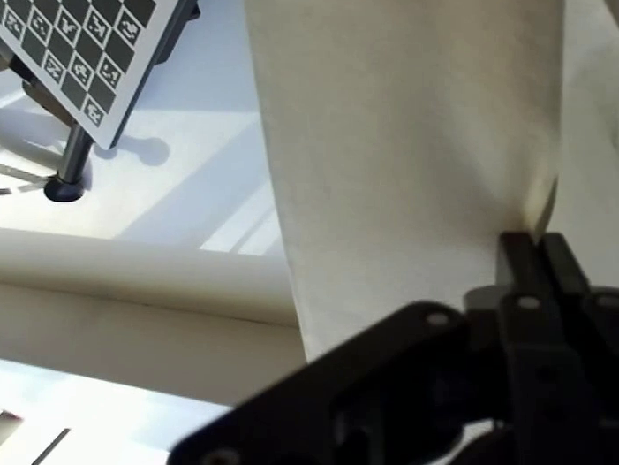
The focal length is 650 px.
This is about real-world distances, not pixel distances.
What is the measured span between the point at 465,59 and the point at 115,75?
1.068 ft

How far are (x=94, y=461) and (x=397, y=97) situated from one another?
0.79 meters

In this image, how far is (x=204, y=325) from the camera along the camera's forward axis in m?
0.69

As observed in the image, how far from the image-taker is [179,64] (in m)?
0.52

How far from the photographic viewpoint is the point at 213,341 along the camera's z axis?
66.6 cm

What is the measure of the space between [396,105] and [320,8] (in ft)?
0.10

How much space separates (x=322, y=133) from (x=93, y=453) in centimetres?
74.6

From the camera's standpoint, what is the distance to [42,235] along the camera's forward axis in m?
0.75

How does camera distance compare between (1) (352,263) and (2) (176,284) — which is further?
(2) (176,284)

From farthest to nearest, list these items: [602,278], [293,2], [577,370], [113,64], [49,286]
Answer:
[49,286] > [113,64] > [602,278] > [293,2] > [577,370]

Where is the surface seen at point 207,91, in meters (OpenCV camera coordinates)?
(-0.078, -0.111, 0.523)

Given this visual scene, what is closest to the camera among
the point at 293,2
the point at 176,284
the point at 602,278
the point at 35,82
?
the point at 293,2

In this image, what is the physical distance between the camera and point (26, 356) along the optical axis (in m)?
0.73

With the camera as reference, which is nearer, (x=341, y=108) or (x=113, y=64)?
(x=341, y=108)

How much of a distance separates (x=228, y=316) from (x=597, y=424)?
2.026 ft

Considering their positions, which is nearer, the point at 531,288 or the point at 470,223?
the point at 531,288

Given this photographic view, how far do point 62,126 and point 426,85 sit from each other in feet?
1.76

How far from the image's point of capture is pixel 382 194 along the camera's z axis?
176mm

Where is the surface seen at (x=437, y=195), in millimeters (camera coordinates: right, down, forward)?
(34, -10, 168)

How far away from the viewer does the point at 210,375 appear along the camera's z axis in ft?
2.07

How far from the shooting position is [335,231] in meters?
0.19

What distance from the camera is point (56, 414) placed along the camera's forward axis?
75.3 centimetres

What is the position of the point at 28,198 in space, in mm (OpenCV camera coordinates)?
(-283, -36, 720)
